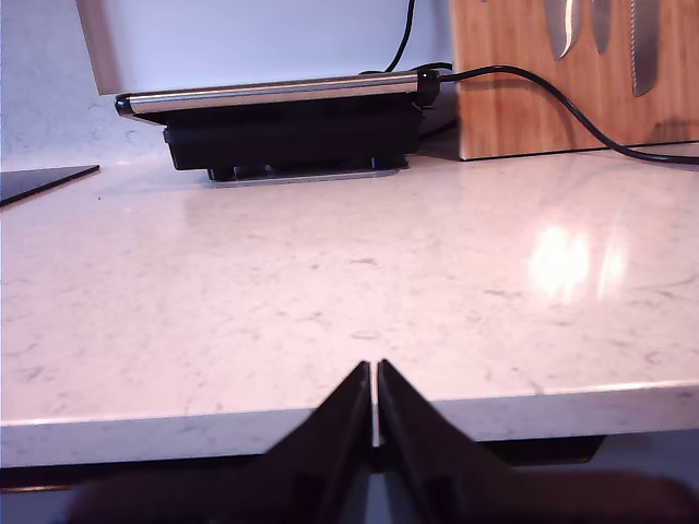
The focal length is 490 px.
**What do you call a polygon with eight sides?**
An octagon

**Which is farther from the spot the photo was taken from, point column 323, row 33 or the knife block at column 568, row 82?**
point column 323, row 33

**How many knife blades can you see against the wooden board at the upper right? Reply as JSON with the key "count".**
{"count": 3}

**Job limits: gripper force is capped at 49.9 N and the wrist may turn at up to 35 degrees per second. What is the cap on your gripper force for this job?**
My gripper force is capped at 49.9 N.

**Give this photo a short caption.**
Kitchen counter seen from a gripper

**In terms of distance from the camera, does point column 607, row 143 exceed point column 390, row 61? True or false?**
false

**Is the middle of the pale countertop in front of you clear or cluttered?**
The middle of the countertop is clear.

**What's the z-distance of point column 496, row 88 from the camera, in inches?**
20 inches

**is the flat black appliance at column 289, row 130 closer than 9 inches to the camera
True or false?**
false

